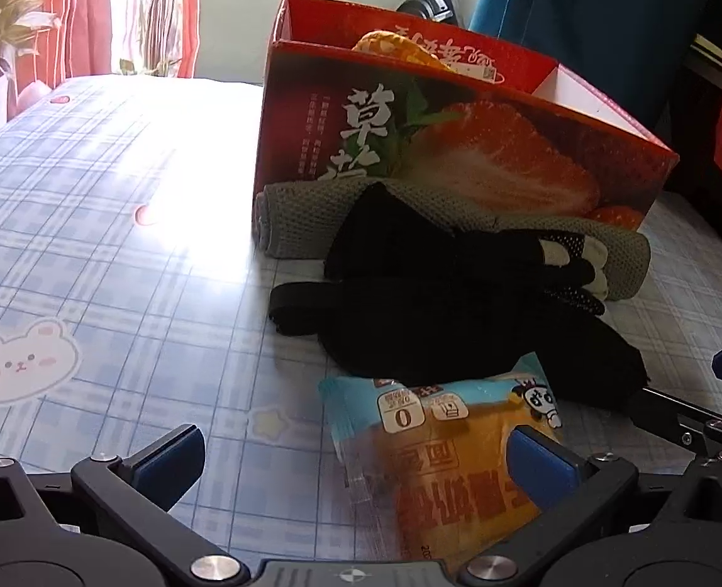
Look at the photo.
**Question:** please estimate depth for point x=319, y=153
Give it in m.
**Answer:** Around 0.278 m

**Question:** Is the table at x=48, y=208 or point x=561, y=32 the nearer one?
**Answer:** The table at x=48, y=208

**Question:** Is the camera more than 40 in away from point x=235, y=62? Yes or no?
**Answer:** Yes

